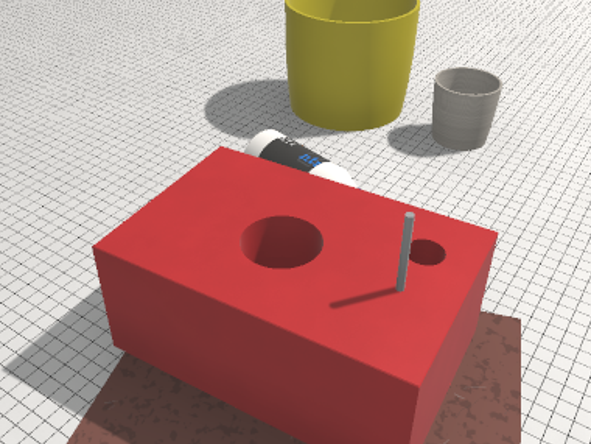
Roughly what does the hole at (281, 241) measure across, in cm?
~4.2 centimetres
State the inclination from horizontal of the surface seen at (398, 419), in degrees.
~90°
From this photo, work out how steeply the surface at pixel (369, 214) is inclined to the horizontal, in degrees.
~0°
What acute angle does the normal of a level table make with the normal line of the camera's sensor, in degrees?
~53°
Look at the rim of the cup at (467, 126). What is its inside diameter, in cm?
~4.9 centimetres
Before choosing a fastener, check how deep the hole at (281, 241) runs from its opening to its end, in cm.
~2.8 centimetres
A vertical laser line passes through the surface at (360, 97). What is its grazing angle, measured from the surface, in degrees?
~4°
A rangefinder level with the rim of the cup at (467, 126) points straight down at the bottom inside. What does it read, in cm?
~4.7 centimetres
